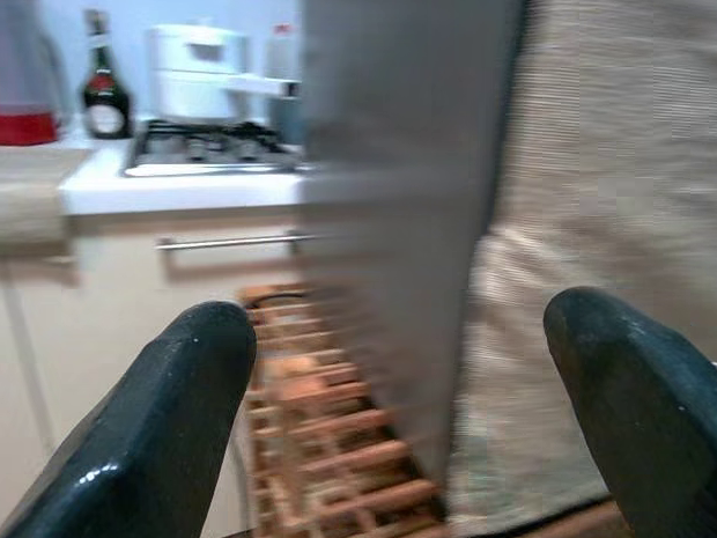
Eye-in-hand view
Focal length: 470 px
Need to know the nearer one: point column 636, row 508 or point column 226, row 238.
That would be point column 636, row 508.
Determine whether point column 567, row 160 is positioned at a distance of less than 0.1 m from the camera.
Nope.
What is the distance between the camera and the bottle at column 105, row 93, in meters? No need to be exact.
Estimated at 0.91 m.
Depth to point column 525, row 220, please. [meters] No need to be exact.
Around 0.25 m.
